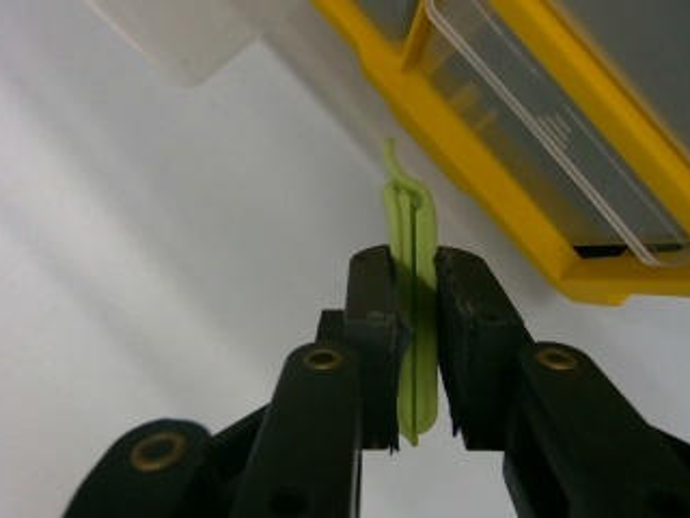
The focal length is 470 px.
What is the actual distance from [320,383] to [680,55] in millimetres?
105

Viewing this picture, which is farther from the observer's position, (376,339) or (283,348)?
(283,348)

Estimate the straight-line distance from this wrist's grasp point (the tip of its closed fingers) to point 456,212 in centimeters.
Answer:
13.2

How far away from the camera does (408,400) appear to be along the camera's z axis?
0.086 m

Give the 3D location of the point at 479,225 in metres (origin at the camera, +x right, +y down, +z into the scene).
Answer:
(0.068, -0.017, 0.233)

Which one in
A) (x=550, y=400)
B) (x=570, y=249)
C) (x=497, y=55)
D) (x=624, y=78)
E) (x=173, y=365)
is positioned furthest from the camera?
(x=173, y=365)

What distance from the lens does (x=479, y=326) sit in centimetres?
6.7

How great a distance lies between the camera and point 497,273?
23.2 cm

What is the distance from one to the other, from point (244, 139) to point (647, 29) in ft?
0.587

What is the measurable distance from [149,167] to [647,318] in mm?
262

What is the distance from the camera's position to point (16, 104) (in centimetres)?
23.5

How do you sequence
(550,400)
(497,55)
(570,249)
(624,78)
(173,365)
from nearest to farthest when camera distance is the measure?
1. (550,400)
2. (624,78)
3. (497,55)
4. (570,249)
5. (173,365)

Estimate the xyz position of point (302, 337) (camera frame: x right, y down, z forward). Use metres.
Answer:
(-0.020, 0.038, 0.231)

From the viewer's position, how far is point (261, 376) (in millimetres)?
230

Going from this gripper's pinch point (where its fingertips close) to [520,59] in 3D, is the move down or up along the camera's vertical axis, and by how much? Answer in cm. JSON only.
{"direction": "up", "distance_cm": 6.4}

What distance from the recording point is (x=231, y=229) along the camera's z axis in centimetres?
23.3

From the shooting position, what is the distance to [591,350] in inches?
9.09

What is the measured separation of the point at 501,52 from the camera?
0.442 feet

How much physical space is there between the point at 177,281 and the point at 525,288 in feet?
0.562

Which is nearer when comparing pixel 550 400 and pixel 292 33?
pixel 550 400

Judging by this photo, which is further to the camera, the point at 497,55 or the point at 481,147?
the point at 481,147

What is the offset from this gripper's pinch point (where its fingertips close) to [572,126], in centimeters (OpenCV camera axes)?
(5.0, -4.5, 2.0)

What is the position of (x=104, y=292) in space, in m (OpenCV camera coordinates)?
(-0.114, 0.016, 0.231)

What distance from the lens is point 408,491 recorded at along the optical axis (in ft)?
0.747

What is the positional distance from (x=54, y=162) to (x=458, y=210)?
0.198m

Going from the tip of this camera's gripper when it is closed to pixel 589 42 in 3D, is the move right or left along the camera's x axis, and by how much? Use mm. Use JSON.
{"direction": "right", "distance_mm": 45}

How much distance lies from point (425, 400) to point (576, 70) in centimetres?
9.2
